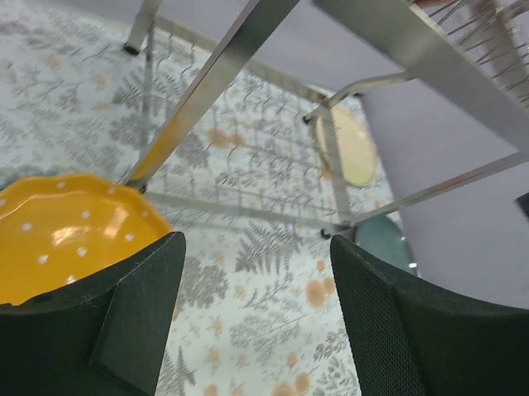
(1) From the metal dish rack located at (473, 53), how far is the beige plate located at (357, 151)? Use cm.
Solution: 37.4 cm
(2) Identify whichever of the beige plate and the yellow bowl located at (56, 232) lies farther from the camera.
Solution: the beige plate
